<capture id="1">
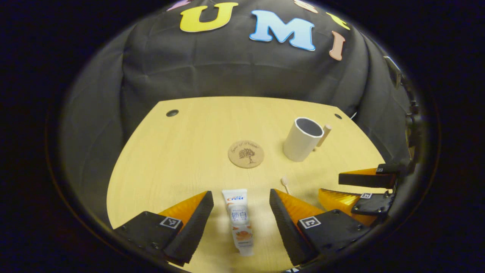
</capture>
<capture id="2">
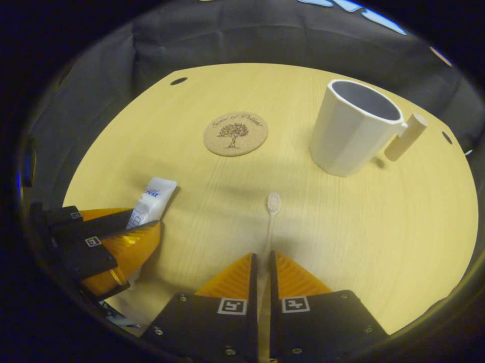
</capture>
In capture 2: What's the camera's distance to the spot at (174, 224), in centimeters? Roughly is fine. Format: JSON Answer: {"result_cm": 18}
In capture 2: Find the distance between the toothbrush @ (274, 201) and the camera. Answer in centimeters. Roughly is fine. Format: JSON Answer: {"result_cm": 17}
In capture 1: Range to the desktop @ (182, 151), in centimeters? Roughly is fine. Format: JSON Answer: {"result_cm": 33}
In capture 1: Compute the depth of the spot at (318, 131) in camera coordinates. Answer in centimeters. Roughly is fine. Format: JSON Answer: {"result_cm": 27}
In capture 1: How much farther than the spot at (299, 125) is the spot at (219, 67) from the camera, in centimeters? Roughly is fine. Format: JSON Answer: {"result_cm": 32}
